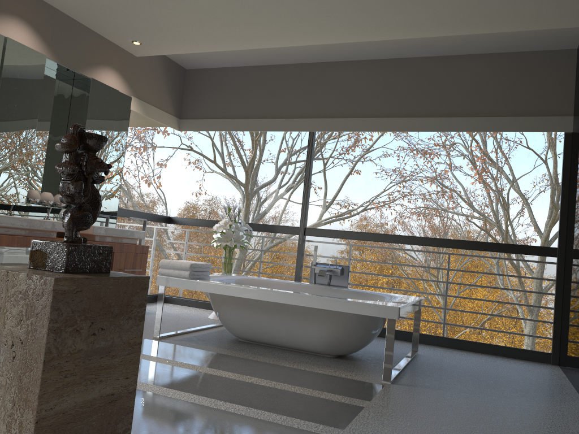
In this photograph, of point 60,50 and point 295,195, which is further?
point 295,195

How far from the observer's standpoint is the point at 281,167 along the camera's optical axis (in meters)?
19.9

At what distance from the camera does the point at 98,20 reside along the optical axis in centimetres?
474

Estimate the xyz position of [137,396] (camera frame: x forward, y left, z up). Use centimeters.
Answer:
(251, 76, -93)

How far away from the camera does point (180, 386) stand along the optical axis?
277 centimetres

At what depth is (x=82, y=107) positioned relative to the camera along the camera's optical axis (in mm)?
4971

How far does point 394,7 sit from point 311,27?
31.5 inches

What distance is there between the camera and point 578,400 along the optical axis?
3.36m

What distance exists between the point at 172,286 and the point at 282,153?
4382mm

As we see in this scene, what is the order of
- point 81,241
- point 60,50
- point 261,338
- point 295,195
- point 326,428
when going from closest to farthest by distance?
point 81,241 < point 326,428 < point 261,338 < point 60,50 < point 295,195

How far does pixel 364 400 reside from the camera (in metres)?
2.86

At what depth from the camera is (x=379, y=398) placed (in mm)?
2924

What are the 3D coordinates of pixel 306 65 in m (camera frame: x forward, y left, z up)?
(5.85, -0.19, 1.71)

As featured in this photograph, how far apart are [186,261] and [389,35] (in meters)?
2.64

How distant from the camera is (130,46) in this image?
5.32m

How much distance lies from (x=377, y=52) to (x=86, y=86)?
3022mm

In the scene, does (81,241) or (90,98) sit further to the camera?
(90,98)

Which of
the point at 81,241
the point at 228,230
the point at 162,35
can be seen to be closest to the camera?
the point at 81,241

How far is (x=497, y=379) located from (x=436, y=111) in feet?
8.99

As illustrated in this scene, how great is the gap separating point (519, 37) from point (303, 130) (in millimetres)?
2359

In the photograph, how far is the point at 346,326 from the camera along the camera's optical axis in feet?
12.2

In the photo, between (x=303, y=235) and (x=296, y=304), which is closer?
(x=296, y=304)

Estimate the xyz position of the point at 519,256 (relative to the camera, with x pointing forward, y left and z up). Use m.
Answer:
(17.30, -7.93, -1.53)
